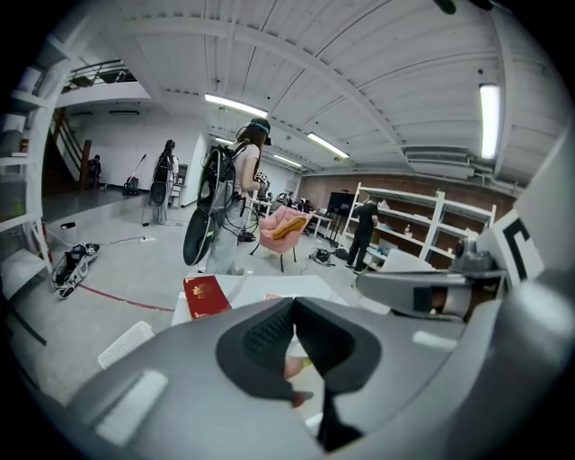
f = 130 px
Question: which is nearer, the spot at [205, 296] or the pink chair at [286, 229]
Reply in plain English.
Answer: Should be the spot at [205, 296].

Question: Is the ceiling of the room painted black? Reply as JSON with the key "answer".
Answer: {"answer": "no"}

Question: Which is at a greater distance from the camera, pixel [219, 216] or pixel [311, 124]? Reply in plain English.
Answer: Looks like pixel [311, 124].

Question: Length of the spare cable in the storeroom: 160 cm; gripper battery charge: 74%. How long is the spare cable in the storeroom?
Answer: 160 cm

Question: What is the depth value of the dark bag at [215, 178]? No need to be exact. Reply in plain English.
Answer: Looks like 0.8 m.

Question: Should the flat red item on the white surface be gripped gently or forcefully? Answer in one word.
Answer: Gently

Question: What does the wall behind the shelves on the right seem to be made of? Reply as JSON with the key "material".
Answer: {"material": "brick"}

